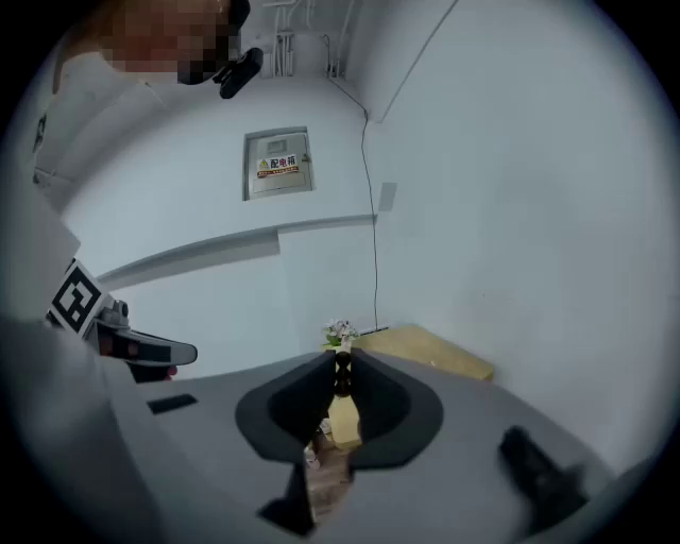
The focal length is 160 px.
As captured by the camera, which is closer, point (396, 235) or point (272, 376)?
point (272, 376)

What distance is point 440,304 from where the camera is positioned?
736 mm

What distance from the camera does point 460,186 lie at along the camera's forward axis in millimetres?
507

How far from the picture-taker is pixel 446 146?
501 mm

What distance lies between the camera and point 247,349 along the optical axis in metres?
1.09

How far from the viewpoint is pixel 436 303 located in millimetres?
766

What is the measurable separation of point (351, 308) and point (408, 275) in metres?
0.44

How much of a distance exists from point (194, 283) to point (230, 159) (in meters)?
0.97

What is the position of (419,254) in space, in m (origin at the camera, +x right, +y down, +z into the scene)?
(0.444, -0.095, 0.860)

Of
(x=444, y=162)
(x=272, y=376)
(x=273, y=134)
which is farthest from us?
(x=273, y=134)

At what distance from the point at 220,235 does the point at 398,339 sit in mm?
1259

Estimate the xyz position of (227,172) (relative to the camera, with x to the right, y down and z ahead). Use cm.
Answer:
(-79.0, -68.6, 87.5)

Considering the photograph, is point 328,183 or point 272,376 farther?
point 328,183

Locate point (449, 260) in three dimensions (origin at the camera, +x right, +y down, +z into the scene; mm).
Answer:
(490, -46, 643)

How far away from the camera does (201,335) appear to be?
3.342 ft

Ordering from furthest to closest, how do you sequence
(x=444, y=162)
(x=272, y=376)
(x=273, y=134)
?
(x=273, y=134)
(x=444, y=162)
(x=272, y=376)

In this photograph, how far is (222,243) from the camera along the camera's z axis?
1.04 metres

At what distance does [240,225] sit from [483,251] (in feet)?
4.11

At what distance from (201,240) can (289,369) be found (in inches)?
48.09

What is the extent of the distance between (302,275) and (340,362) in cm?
94.8

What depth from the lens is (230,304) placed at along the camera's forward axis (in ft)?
3.50

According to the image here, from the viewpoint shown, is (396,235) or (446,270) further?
(396,235)

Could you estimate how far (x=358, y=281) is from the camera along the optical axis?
1.08 m
